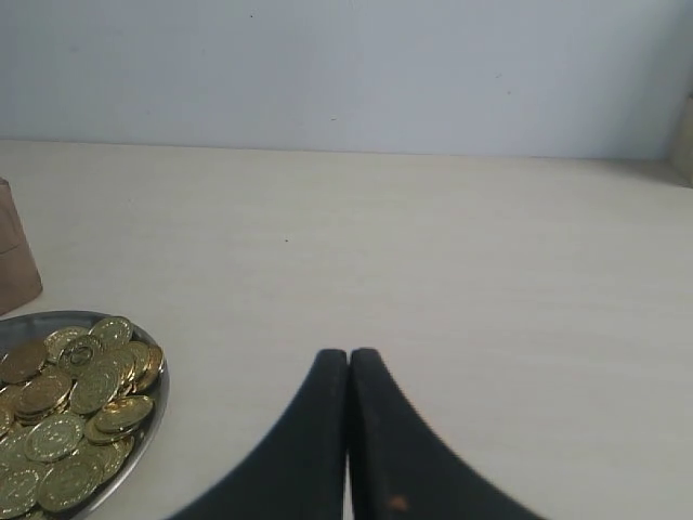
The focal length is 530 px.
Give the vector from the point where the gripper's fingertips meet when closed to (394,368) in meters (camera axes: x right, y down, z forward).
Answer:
(0.033, 0.056, 0.245)

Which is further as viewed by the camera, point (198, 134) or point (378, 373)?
point (198, 134)

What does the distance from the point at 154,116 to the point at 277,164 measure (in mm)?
180

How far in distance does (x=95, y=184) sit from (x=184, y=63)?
17.8cm

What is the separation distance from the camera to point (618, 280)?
0.45 metres

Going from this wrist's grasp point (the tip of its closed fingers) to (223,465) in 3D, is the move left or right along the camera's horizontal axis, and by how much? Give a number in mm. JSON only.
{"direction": "left", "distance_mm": 71}

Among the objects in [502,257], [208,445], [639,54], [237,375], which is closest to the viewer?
[208,445]

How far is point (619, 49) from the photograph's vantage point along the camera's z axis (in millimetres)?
564

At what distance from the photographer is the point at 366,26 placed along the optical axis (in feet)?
1.93

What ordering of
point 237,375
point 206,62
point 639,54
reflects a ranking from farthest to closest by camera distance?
point 206,62, point 639,54, point 237,375

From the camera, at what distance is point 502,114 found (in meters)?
0.62

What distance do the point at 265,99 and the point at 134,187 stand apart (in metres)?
0.19

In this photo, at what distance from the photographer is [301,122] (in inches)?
26.24

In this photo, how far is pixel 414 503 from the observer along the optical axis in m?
0.06

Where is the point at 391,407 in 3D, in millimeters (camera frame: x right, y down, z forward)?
(8, 28, 90)

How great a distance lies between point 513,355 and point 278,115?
424 mm

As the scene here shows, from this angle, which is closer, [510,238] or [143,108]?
[510,238]

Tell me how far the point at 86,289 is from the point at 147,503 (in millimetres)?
216

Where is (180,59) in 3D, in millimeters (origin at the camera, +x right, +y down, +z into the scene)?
(-197, -215, 644)

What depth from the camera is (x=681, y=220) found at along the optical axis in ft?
1.72

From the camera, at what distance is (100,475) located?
0.938ft

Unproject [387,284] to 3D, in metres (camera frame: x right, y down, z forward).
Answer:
(0.035, 0.039, 0.446)

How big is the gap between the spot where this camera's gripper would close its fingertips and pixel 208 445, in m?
0.23

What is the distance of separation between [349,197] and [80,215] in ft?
0.91

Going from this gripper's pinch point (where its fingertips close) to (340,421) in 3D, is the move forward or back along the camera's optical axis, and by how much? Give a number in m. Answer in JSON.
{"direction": "back", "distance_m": 0.033}

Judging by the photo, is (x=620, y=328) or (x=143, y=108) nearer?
(x=620, y=328)

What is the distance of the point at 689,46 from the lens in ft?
1.81
